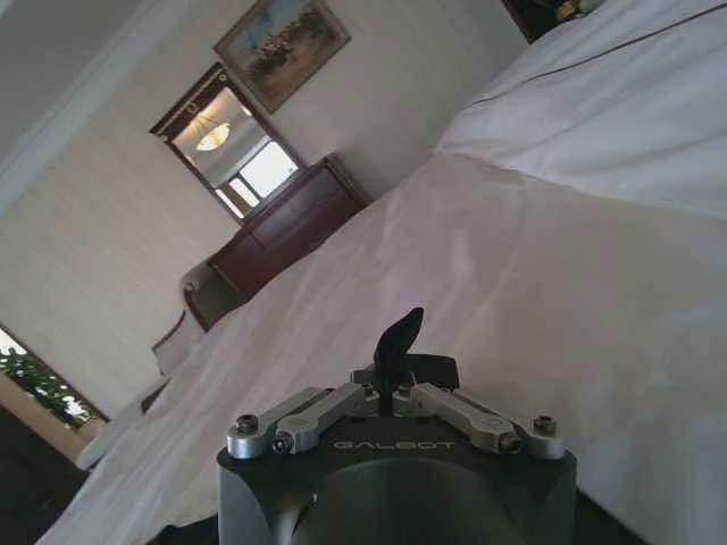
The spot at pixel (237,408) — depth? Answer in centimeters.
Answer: Approximately 67.1 cm.
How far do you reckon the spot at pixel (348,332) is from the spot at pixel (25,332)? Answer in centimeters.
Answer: Approximately 443.7 cm.
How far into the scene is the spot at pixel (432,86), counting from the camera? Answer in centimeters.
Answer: Approximately 319.4 cm.
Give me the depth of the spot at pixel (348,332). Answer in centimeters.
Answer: Approximately 60.1 cm.
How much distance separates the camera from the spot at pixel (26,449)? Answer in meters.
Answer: Approximately 4.179 m.
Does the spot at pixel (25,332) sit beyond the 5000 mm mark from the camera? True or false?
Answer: False.
